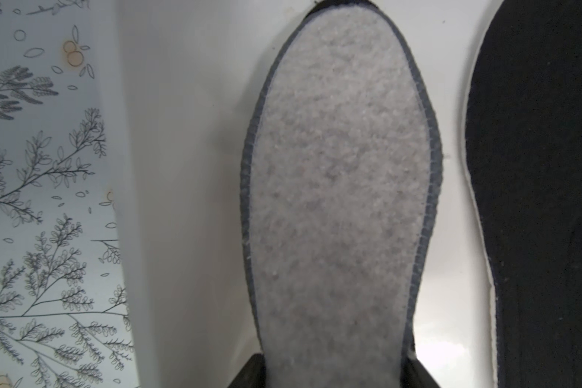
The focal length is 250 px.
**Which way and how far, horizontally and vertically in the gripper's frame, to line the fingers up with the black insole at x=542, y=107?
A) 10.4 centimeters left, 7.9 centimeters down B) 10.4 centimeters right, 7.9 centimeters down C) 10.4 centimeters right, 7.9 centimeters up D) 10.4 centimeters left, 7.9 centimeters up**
C

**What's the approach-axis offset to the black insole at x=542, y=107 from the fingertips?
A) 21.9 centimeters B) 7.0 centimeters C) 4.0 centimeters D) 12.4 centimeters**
B

